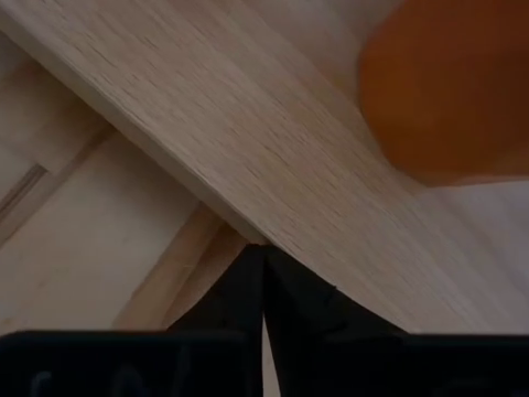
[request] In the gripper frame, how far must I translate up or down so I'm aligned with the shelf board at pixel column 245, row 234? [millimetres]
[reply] Up 8 millimeters
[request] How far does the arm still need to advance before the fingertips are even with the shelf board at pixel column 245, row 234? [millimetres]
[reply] 5 millimeters
